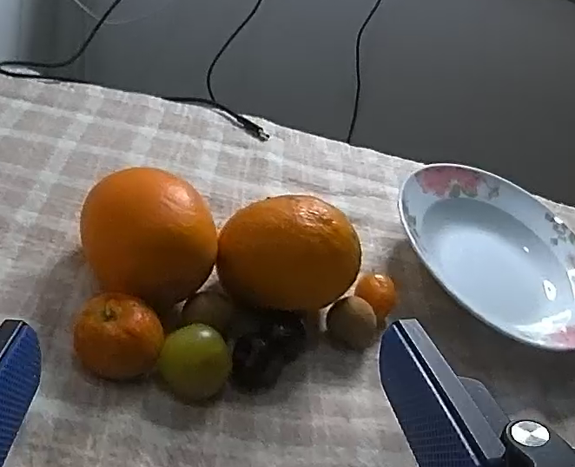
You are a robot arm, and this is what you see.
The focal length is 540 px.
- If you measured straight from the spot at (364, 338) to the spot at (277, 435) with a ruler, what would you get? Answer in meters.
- ~0.076 m
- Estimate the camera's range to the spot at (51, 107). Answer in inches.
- ~14.1 in
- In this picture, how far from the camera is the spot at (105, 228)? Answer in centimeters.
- ~23.8 cm
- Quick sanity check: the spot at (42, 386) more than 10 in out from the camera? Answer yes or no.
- no
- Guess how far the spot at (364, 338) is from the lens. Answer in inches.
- ~11.0 in
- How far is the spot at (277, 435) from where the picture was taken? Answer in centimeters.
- ~22.8 cm
